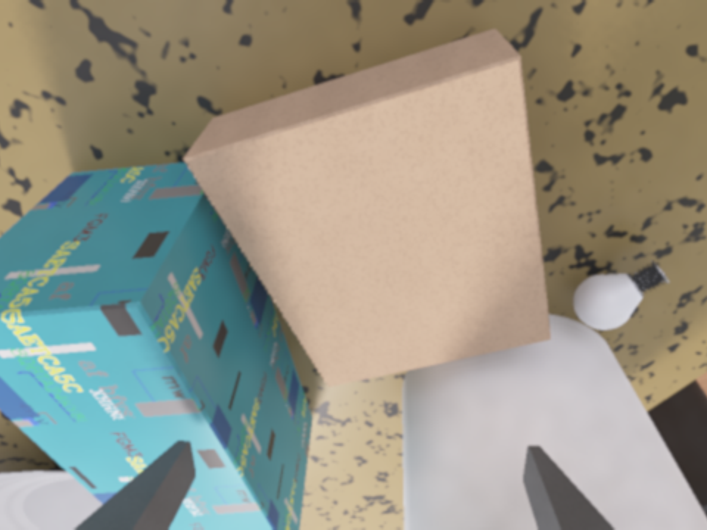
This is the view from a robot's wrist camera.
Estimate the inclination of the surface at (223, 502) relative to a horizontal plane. around 0°
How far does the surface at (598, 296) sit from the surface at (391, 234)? around 100 millimeters
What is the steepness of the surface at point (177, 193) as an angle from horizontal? around 90°
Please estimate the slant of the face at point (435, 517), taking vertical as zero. around 2°
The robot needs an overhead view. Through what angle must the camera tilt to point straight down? around 39°
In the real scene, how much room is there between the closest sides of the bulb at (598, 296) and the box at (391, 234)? around 17 millimeters
